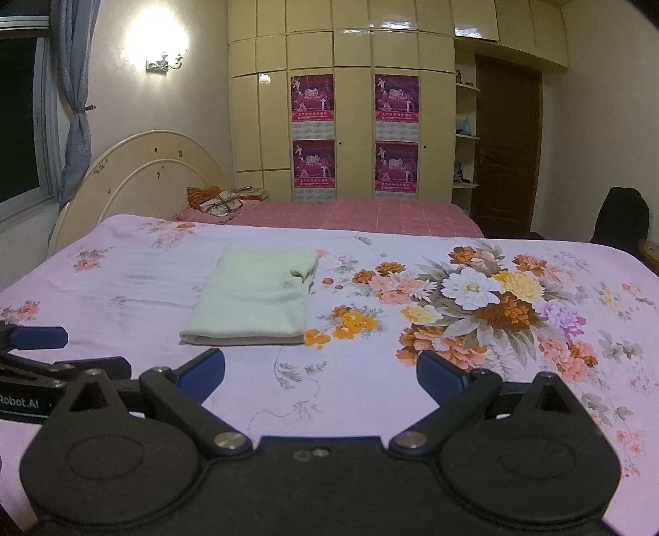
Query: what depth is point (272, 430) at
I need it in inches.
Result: 11 inches
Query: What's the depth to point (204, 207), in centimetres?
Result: 197 centimetres
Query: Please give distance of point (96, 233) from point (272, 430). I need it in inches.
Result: 33 inches
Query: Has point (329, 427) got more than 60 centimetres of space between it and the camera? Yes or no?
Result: No
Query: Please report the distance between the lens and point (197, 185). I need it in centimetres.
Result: 208 centimetres
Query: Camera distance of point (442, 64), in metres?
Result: 2.05 metres
